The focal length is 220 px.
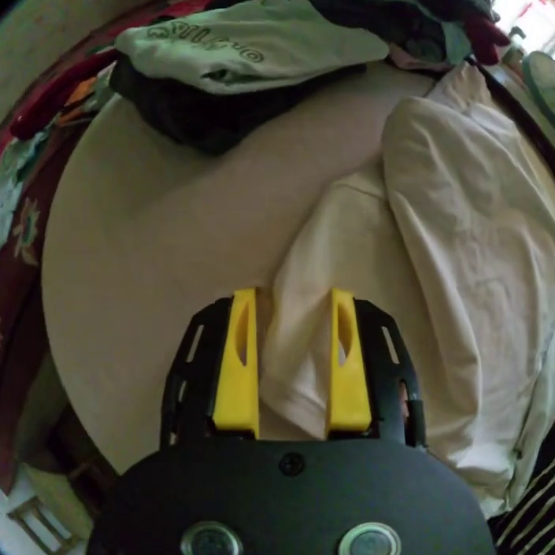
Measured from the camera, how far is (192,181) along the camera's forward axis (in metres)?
0.213

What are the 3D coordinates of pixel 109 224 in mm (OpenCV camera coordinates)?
(-192, -62, 208)

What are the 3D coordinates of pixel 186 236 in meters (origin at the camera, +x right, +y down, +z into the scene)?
(-0.088, -0.040, 0.202)

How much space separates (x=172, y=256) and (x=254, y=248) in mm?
80

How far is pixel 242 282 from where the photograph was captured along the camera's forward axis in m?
0.193

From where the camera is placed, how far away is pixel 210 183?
21.1cm

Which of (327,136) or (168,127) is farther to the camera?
(327,136)

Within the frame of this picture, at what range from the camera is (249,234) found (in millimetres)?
201

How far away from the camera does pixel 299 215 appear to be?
0.202m

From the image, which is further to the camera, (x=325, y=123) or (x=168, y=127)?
(x=325, y=123)

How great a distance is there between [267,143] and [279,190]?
0.064 m

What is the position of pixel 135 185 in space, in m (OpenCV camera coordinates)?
(-0.165, -0.107, 0.215)

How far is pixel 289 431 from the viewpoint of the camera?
16.4cm

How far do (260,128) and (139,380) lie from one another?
29.6 cm

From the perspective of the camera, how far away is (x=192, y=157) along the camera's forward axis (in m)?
0.218

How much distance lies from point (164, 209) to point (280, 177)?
0.122 m

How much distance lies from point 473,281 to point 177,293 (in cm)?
30.4

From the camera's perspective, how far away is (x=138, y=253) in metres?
0.201

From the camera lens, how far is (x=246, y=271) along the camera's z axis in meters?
0.195

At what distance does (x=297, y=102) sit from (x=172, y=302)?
0.904ft
